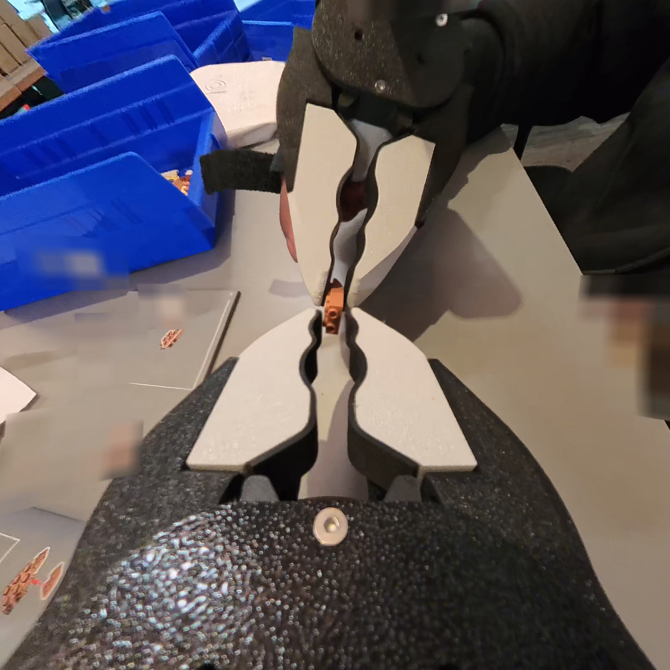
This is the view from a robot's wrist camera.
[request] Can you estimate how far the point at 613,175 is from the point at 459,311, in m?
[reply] 0.18 meters
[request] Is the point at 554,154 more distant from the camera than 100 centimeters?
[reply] Yes
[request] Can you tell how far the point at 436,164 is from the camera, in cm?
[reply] 14 centimeters
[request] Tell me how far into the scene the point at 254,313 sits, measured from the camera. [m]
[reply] 0.24 meters
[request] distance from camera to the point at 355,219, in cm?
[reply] 27 centimeters
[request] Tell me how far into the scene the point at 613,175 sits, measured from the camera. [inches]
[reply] 9 inches
